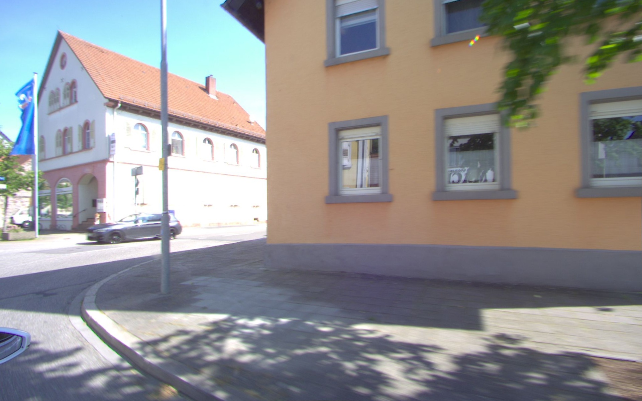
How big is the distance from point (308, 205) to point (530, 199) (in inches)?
164

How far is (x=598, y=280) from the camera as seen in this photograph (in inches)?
207

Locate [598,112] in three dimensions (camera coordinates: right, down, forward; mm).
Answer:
(4588, -1493, 5438)

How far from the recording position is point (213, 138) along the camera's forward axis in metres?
28.5

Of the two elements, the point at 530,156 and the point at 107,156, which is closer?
the point at 530,156

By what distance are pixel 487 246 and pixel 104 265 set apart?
9306 millimetres

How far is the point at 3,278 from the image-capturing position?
23.4 ft

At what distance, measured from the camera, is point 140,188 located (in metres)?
23.0

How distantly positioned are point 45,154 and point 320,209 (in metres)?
30.7

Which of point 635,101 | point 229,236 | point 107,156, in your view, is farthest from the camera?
point 107,156

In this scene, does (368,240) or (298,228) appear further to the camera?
(298,228)

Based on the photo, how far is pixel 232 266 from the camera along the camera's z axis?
774 centimetres

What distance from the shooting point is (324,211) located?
276 inches

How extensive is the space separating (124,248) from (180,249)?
242cm

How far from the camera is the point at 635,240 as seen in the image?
512 cm

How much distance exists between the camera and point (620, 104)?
5.31m

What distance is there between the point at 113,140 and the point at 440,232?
73.6 ft

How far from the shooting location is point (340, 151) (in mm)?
7101

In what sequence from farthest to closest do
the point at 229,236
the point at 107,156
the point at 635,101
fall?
the point at 107,156, the point at 229,236, the point at 635,101

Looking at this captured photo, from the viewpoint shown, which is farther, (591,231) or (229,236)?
(229,236)

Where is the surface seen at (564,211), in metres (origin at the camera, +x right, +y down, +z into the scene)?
(4.04, 0.08, 5.46)

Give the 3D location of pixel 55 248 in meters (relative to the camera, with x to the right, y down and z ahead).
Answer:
(-10.34, 1.56, 12.77)

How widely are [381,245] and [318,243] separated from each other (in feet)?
4.48
